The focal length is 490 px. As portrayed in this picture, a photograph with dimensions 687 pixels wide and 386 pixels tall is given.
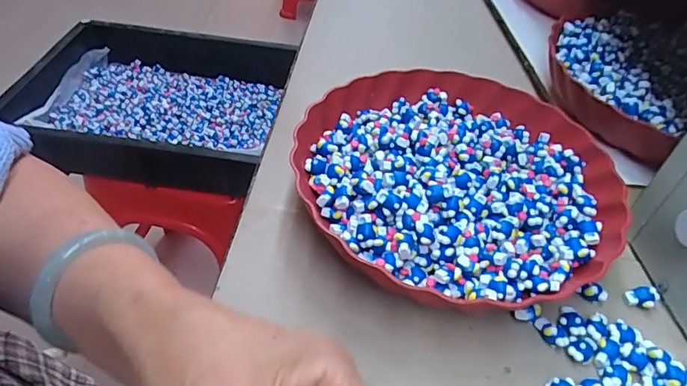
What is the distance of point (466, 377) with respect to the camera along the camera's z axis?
299mm

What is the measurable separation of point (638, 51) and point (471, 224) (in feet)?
1.07

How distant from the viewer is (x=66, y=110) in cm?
81.0

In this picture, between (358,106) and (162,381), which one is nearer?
(162,381)

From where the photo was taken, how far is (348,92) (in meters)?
0.43

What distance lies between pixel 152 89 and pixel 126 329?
756mm

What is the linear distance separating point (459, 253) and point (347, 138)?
13.8cm

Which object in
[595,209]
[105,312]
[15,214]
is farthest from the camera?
[595,209]

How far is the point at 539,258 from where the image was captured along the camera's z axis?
33.9cm

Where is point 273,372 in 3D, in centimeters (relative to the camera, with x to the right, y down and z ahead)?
(-2.6, 6.6, 17.9)

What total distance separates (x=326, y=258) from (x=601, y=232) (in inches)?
7.85

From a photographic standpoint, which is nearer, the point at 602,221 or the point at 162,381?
the point at 162,381

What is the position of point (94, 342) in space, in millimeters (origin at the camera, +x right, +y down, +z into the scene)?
(-115, 69, 225)

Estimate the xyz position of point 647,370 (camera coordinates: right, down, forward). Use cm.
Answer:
(19.1, 11.1, 30.5)

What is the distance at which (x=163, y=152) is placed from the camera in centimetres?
66.6

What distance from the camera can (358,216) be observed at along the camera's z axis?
349 mm

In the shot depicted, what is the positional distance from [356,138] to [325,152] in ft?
0.09

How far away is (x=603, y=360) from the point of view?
30.8 centimetres

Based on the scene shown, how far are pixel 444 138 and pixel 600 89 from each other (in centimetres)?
17.0

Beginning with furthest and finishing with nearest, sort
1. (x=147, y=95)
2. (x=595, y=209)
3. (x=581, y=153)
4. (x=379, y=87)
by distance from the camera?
1. (x=147, y=95)
2. (x=379, y=87)
3. (x=581, y=153)
4. (x=595, y=209)

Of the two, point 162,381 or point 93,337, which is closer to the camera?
point 162,381

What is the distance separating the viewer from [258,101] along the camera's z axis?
34.74 inches

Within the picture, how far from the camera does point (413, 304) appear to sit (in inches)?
12.87
